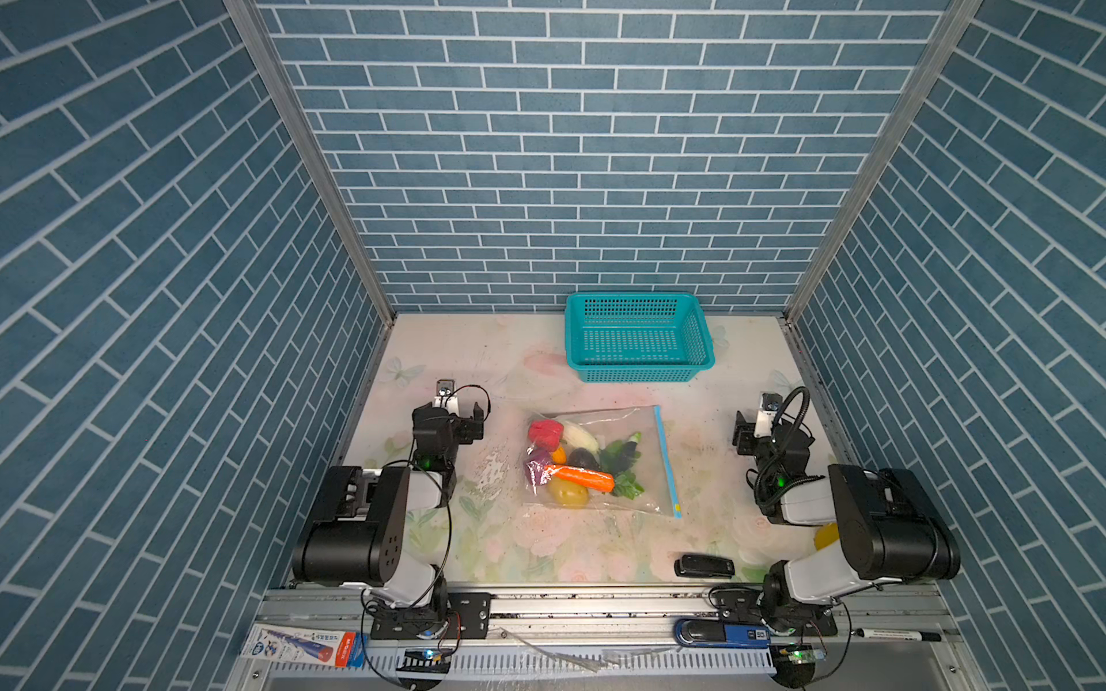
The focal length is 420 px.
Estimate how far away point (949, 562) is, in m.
0.447
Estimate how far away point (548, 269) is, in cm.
114.9
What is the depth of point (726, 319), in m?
1.243
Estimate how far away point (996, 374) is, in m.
0.663
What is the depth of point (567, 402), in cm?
104.4
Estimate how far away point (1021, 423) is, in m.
0.632
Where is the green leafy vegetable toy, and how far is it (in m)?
(625, 485), 0.854 m
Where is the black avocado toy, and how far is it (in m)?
(579, 456), 0.895 m
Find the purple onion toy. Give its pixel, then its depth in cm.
(540, 458), 83.5 cm
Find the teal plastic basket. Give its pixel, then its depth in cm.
(610, 336), 118.5 cm
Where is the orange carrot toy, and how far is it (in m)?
(595, 482), 0.841 m
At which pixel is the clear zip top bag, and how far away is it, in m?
(575, 459), 0.891 m
